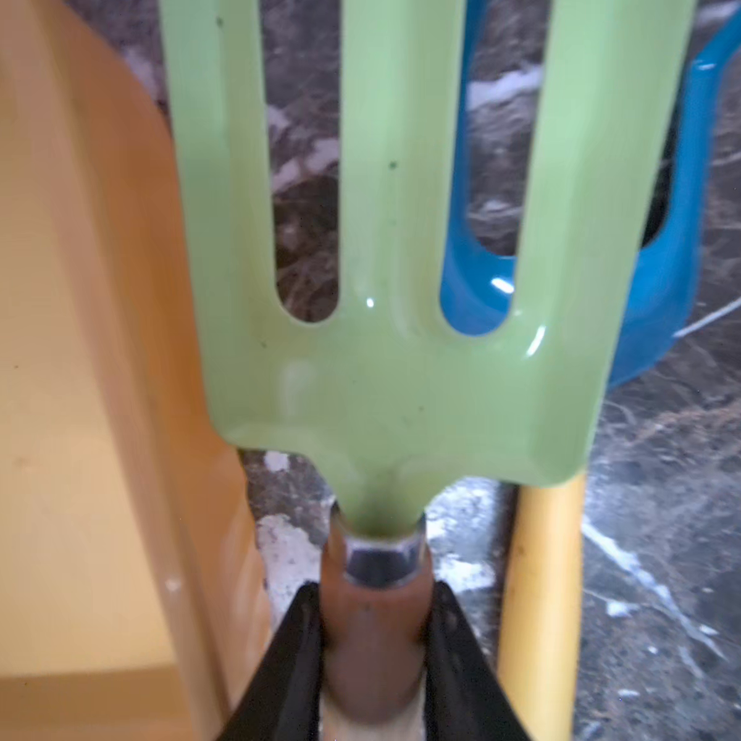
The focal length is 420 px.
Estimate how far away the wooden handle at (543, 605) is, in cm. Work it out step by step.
Real size ≈ 2.3 cm
Edges: (503, 603), (580, 608)
Size in pixels = sqrt((580 - 503)^2 + (608 - 603)^2) = 77 px
Distance from the camera = focal length * real size / size in pixels = 420 * 2.3 / 77 = 12.5 cm
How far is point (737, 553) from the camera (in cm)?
14.3
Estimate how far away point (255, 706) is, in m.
0.062
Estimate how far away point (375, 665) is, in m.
0.075
